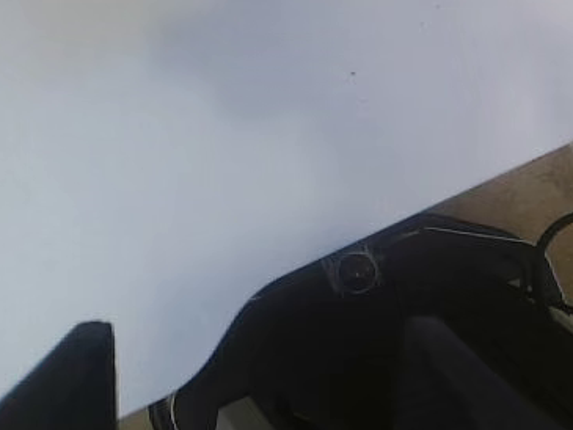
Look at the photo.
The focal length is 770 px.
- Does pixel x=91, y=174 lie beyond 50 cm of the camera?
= no
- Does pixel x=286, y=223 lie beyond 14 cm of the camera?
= yes
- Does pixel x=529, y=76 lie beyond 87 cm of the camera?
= no
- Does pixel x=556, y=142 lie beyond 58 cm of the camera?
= no
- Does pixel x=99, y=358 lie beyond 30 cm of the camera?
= no
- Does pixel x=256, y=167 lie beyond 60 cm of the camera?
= no
